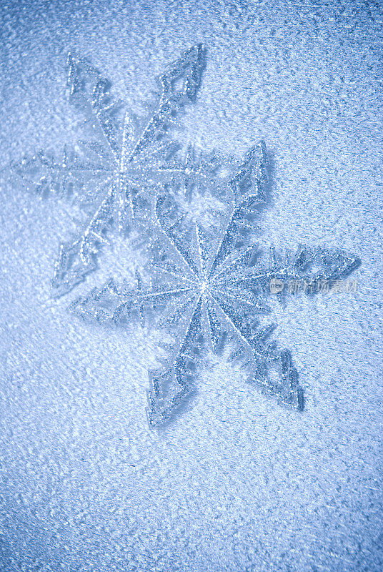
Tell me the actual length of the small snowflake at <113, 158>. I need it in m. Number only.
0.097
